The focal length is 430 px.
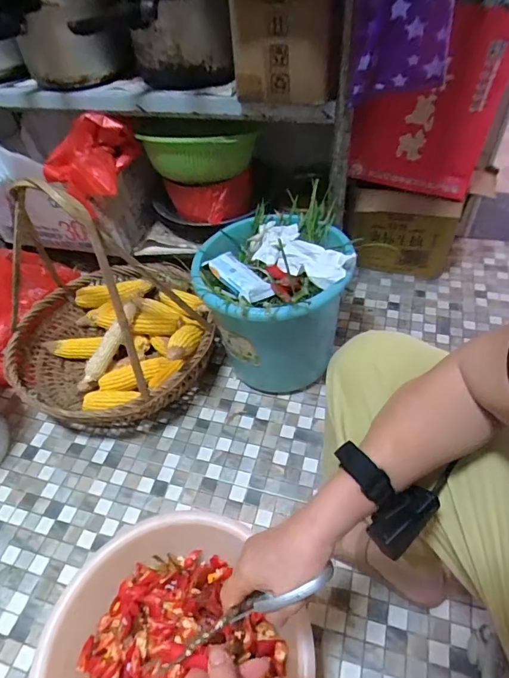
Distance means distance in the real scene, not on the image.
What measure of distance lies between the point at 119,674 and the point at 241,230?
2.503 ft

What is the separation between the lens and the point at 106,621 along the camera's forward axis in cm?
64.1

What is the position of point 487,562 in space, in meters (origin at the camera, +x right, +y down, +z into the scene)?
(0.221, 0.212, 0.404)

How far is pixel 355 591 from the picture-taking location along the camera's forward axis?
26.66 inches

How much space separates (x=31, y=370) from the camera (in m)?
0.934

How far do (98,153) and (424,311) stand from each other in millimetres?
847

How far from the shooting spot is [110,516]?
783 mm

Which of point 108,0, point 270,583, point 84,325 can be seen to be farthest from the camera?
point 84,325

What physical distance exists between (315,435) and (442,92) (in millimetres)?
752

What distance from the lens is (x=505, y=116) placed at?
1001 mm

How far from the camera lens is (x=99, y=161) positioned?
947 mm

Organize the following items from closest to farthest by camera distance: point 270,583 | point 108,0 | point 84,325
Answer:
point 270,583 → point 108,0 → point 84,325

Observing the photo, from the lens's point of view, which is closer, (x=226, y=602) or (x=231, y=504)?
(x=226, y=602)

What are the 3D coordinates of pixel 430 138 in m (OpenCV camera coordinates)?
(0.391, -0.445, 0.948)

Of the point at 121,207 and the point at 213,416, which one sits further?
the point at 121,207

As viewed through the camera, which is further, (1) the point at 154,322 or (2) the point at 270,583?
(1) the point at 154,322

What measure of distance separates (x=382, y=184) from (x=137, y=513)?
0.871 metres

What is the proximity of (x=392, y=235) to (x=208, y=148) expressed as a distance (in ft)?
1.651

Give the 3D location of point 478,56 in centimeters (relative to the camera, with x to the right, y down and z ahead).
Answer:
(44.7, -56.3, 85.2)

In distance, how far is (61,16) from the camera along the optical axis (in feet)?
2.523

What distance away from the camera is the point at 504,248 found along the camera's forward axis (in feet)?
3.927

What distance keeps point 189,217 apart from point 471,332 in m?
0.763

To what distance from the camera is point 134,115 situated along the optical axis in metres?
0.896
